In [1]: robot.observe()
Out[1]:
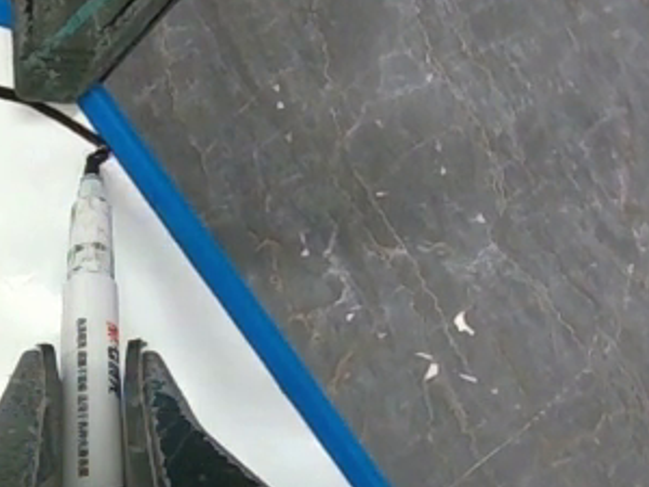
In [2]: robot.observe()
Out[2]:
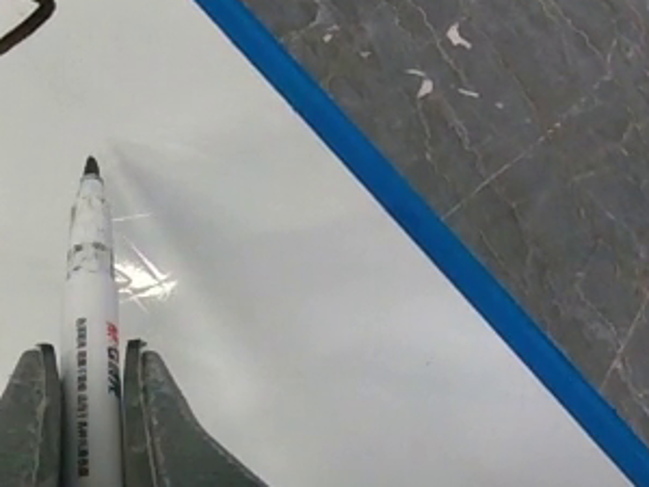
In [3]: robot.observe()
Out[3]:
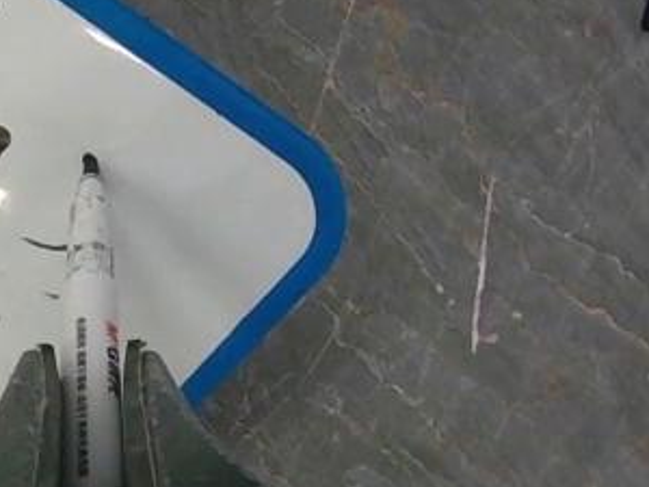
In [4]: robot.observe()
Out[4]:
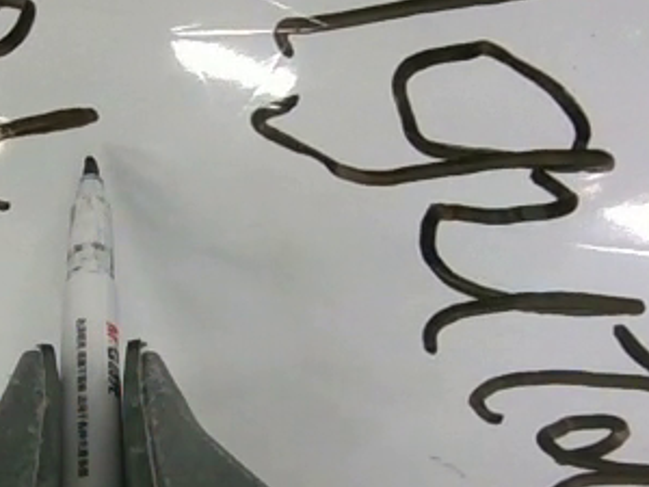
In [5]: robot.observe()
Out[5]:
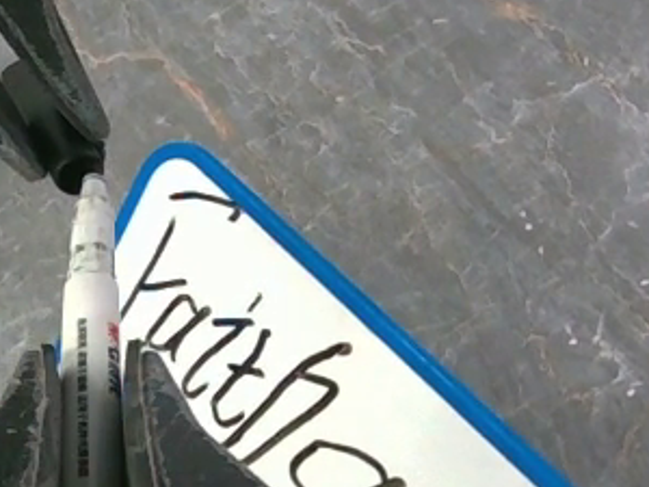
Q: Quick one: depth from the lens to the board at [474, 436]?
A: 27.2 centimetres
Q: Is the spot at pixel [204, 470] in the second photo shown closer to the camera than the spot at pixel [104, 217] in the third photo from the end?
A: Yep
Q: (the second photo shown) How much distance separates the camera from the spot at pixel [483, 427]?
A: 19.9 centimetres
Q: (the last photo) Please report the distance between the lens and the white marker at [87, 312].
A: 15.2 centimetres
